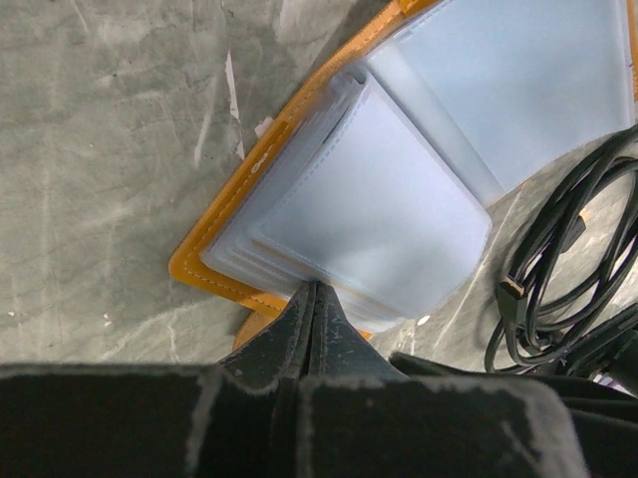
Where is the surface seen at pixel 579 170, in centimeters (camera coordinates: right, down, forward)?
(13.6, -3.6, 21.8)

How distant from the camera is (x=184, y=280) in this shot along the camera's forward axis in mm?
136

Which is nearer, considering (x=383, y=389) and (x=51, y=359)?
(x=383, y=389)

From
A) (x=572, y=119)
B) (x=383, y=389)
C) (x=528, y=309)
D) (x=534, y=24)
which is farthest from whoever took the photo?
(x=528, y=309)

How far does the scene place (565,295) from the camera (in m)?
0.30

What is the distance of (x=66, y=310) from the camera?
0.12 metres

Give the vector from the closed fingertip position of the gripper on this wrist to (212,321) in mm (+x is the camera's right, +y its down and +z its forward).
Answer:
(-37, 11, 4)

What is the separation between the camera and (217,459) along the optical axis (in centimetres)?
3.8

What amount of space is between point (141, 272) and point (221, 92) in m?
0.06

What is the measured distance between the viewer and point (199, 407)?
0.03 metres

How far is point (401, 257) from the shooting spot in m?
0.15

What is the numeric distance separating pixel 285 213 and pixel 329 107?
1.25 inches

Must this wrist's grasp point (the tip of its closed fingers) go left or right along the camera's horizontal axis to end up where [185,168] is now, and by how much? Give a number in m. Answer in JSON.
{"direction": "left", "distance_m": 0.036}

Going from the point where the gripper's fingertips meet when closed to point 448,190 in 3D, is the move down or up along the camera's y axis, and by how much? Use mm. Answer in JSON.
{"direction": "up", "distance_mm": 35}

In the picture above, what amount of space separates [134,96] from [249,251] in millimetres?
50

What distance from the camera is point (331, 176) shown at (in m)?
0.12

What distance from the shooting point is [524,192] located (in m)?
0.21

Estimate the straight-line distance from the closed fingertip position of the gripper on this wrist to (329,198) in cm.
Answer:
4.0

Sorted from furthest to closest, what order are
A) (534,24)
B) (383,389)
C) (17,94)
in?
(534,24) > (17,94) > (383,389)

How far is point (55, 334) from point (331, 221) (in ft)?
0.28

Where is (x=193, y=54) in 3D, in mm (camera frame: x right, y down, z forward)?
(-30, -45, 105)

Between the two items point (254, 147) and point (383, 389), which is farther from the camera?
point (254, 147)

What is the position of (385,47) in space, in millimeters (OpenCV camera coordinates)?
(18, -52, 117)

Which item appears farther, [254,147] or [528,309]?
[528,309]

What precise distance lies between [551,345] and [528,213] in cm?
12.8

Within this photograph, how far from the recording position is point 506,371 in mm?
284

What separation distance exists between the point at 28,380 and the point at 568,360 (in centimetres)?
44.4
